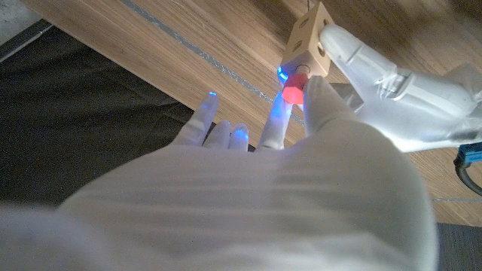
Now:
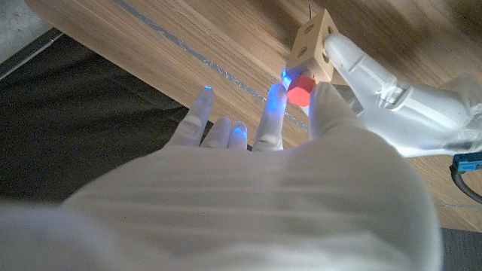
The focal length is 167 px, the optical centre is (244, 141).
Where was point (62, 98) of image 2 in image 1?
[52, 92]
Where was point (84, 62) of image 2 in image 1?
[73, 55]
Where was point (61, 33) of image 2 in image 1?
[50, 25]
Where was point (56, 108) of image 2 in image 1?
[44, 103]
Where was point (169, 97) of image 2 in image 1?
[165, 93]
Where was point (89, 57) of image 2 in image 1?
[79, 50]
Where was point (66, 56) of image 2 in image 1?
[56, 49]
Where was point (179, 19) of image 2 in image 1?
[174, 10]
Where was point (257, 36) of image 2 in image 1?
[254, 27]
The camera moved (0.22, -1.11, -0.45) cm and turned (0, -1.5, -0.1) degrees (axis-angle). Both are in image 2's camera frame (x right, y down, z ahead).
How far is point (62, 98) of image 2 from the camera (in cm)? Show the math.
Same point in image 1: (52, 92)
Lens distortion: small
Without the rotation = (52, 92) rotated by (0, 1.5, 0.1) degrees = (62, 93)
Parallax in y = 93 - 98 = -5 px, too small to triangulate
Depth by eye ~ 47.1 cm
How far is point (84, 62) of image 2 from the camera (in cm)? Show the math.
Same point in image 1: (73, 55)
Lens distortion: small, but non-square pixels can throw off triangulation
Depth by eye ~ 50.9 cm
